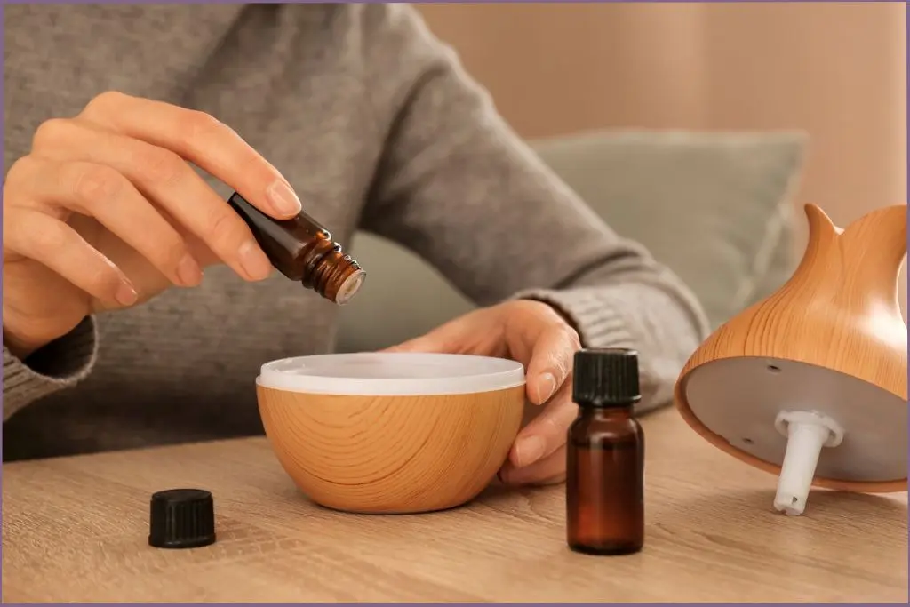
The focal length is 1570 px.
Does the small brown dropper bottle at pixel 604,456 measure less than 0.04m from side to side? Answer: yes
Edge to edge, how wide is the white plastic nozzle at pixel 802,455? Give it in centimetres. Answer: about 1.1cm
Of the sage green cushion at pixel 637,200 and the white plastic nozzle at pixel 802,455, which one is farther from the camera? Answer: the sage green cushion
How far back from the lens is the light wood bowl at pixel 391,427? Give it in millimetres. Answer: about 545mm
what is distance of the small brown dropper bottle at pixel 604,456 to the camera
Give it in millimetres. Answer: about 509mm
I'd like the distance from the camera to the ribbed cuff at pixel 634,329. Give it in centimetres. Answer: about 75.2cm
